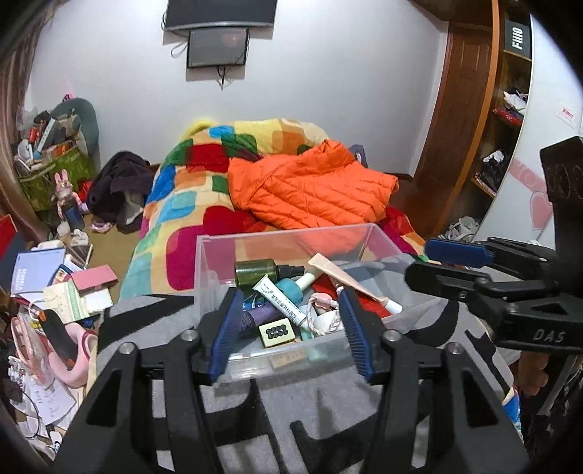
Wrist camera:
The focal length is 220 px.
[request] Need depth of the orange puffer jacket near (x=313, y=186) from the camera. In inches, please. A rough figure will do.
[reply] 23 in
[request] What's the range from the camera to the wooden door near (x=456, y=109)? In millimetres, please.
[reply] 1414 mm
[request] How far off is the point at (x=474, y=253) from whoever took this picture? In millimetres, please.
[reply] 127 mm
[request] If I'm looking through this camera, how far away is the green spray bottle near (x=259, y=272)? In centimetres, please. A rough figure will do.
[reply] 27 cm
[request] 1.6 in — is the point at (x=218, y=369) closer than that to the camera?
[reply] no
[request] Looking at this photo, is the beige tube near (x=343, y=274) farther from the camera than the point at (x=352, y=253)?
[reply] no
